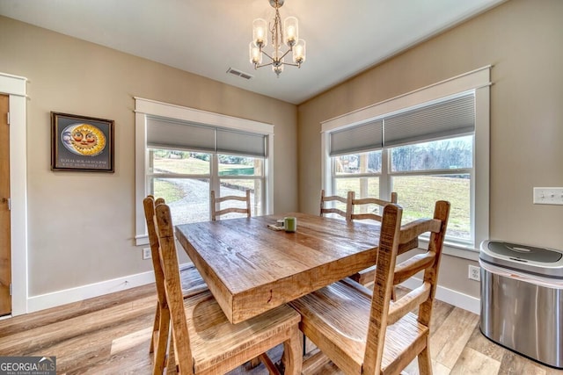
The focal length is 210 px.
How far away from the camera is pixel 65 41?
79.5 inches

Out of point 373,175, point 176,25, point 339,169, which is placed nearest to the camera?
point 176,25

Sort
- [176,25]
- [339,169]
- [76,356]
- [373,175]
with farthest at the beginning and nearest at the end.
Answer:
[339,169]
[373,175]
[176,25]
[76,356]

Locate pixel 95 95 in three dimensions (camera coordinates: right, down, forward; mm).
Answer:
(-1884, -935, 2145)

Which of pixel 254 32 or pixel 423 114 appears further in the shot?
pixel 423 114

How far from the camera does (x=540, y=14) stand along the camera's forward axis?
5.10ft

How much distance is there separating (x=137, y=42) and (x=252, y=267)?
8.47ft

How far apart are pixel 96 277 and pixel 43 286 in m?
0.37

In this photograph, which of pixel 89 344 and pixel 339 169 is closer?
pixel 89 344

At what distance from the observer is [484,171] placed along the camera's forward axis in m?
1.81

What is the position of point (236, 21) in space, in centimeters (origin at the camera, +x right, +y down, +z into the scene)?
(-40, -146, 186)

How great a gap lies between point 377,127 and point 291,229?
1.93 metres

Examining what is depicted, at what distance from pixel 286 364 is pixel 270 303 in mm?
431

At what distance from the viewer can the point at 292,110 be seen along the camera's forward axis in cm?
367

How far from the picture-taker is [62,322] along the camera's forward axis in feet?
5.74

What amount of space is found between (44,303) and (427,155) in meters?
3.97

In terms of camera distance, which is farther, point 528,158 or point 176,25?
point 176,25

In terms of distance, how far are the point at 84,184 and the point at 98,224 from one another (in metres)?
0.42

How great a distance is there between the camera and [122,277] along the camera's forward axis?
2285 millimetres

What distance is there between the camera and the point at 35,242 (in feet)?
6.28

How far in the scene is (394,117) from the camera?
2.44 meters

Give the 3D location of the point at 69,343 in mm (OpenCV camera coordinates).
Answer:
(-1517, 1118, 1513)

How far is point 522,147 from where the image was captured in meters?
1.63
